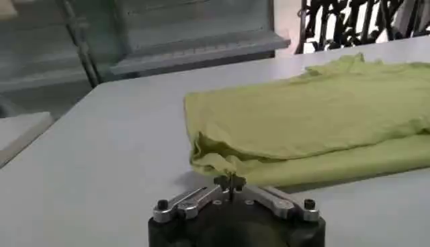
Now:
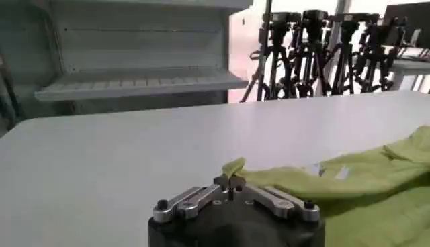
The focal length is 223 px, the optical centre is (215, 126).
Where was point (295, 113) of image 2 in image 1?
[313, 64]
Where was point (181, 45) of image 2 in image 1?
[226, 12]
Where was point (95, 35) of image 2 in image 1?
[151, 14]
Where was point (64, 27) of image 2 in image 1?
[127, 11]
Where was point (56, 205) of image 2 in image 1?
[114, 127]
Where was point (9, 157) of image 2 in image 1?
[92, 104]
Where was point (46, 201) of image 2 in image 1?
[109, 125]
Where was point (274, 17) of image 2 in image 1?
out of view
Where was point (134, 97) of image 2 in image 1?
[187, 67]
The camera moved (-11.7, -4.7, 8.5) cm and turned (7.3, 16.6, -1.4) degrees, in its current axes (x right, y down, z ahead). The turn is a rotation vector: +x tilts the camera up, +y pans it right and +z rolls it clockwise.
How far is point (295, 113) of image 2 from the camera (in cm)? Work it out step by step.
Same point in image 1: (313, 64)
Lens distortion: small
Without the rotation = (313, 64) rotated by (-7.3, -16.6, 1.4) degrees = (242, 99)
Parallax in x = 242 - 295 = -53 px
Pixels from centre = 242 - 215 = 27 px
Depth = (focal length · move right - pixels from centre · move ahead) / parallax = (223 · (-11.7) - 27 · 8.5) / (-53) = (-2609.1 - 229.5) / (-53) = -2838.6 / (-53) = 53.6 cm
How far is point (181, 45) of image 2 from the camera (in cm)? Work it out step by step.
Same point in image 1: (226, 12)
Lens distortion: small
Without the rotation = (226, 12) rotated by (-7.3, -16.6, 1.4) degrees = (164, 43)
Parallax in x = 164 - 181 = -17 px
Pixels from centre = 164 - 215 = -51 px
Depth = (focal length · move right - pixels from centre · move ahead) / parallax = (223 · (-11.7) - (-51) · 8.5) / (-17) = (-2609.1 - (-433.5)) / (-17) = -2175.6 / (-17) = 128.0 cm
